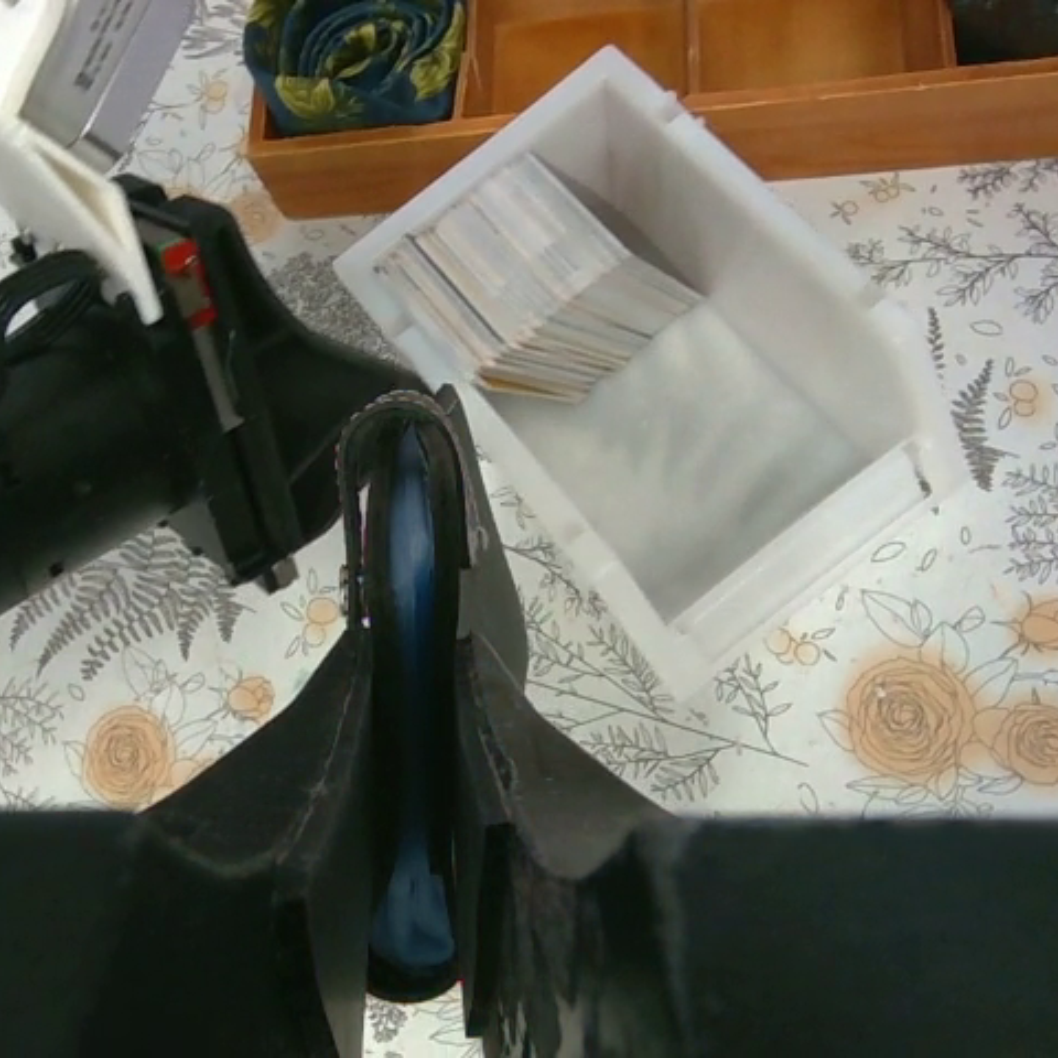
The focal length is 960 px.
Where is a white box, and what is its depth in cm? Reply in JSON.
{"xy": [752, 452], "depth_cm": 35.2}
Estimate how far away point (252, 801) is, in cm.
8.2
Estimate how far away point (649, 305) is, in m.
0.343
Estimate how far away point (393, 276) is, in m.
0.318
